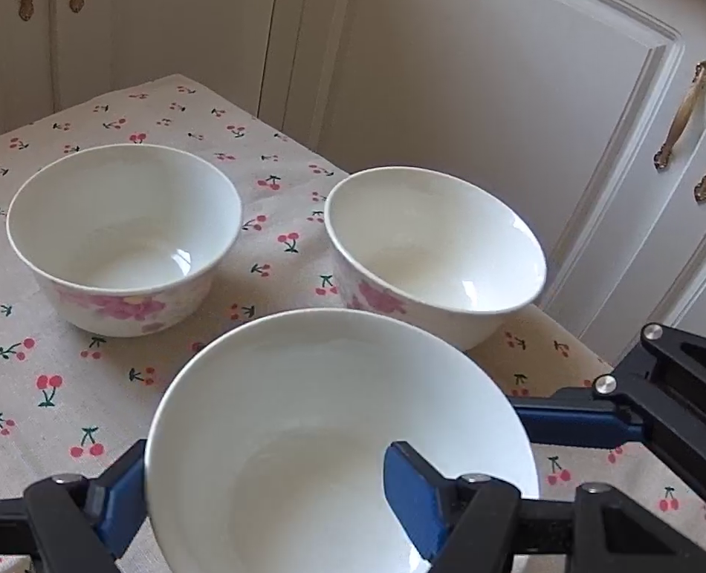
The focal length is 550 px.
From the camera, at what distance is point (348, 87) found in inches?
31.78

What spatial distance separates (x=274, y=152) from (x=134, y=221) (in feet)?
0.450

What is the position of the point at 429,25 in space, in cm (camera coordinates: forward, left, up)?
(67.5, -11.0, 34.5)

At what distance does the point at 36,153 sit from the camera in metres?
0.330

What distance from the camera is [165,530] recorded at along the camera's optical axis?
0.387ft

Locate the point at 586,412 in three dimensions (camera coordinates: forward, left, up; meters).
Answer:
(0.157, -0.073, -0.037)

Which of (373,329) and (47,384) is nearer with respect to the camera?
(373,329)

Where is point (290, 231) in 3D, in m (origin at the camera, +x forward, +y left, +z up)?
(0.319, 0.036, 0.032)

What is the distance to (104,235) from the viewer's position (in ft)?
0.906

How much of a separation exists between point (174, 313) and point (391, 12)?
2.048 feet

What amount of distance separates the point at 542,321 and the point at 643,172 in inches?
15.12

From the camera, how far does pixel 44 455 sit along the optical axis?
0.191m

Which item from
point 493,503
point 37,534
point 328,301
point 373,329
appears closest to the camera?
point 37,534

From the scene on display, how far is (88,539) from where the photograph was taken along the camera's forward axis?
0.072 meters

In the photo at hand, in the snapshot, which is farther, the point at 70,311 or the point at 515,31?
the point at 515,31

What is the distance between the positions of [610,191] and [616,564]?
64.4cm

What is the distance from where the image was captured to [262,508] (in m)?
0.149

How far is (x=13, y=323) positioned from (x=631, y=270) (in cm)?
65.8

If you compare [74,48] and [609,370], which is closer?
[609,370]

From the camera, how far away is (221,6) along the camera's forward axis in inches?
28.39

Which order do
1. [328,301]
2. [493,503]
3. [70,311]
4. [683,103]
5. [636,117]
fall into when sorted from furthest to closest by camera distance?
[636,117]
[683,103]
[328,301]
[70,311]
[493,503]

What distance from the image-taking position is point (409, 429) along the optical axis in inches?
7.20

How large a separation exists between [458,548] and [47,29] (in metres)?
0.679
